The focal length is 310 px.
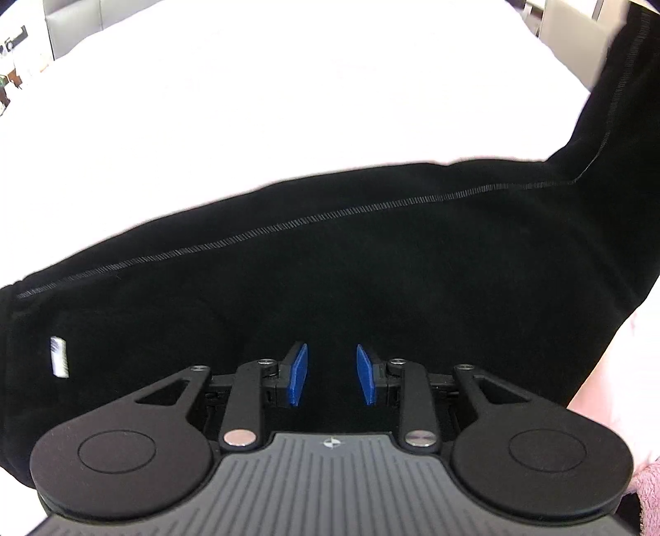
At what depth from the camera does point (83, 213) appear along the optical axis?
0.888 ft

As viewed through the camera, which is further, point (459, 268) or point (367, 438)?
point (459, 268)

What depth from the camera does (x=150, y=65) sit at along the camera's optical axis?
422mm

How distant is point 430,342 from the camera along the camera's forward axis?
0.696ft

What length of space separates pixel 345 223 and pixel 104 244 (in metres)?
0.23

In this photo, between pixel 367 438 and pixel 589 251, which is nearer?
pixel 367 438

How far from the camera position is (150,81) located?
40.1 cm

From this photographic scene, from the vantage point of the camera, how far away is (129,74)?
16.40 inches

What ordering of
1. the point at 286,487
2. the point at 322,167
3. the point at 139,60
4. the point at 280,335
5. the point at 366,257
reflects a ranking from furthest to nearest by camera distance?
the point at 139,60, the point at 322,167, the point at 366,257, the point at 280,335, the point at 286,487

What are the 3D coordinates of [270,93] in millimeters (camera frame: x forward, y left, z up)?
(365, 84, 252)

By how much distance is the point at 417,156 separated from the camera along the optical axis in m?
0.31

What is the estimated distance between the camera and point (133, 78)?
1.346ft

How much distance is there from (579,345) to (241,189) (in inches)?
14.10

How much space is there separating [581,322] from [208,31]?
778 millimetres

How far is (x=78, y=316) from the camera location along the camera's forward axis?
188 mm

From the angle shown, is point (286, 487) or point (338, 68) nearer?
point (286, 487)

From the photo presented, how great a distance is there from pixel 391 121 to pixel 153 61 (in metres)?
0.51

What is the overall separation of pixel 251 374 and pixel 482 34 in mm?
853

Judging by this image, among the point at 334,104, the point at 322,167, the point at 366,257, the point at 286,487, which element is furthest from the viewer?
the point at 334,104

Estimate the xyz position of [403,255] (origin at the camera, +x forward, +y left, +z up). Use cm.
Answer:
(24.3, -5.8, 1.6)

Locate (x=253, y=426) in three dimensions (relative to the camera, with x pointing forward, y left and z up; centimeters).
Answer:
(6.5, 1.9, -3.7)

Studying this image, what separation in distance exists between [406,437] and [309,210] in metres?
0.22

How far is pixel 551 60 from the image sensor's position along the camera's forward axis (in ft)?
1.77
